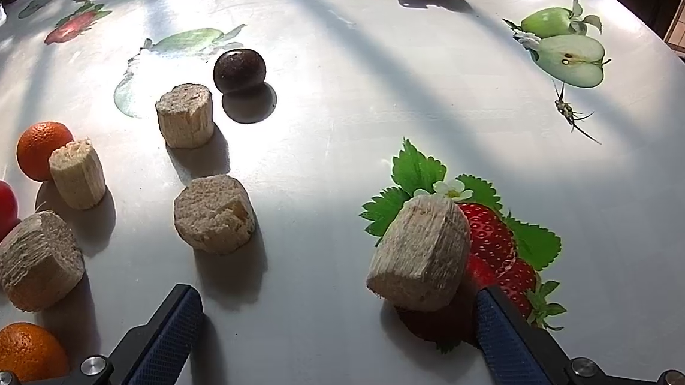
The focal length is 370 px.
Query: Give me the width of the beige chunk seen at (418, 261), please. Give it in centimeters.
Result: My estimate is 2.6 cm.
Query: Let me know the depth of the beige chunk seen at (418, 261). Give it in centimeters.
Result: That's 9.8 cm.
